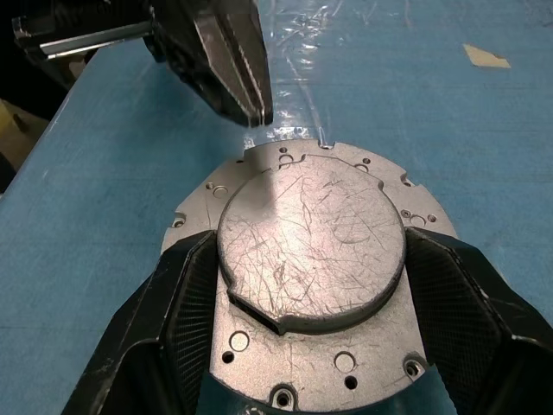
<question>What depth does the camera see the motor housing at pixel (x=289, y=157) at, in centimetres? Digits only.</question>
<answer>12</answer>
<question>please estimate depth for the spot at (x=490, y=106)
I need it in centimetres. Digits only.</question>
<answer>21</answer>
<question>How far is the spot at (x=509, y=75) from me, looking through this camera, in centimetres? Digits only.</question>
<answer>22</answer>
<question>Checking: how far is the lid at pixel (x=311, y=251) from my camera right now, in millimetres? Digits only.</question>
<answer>94</answer>
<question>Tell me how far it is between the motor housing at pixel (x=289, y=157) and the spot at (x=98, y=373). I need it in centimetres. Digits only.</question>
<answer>9</answer>
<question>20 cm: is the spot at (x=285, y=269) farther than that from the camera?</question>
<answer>no</answer>
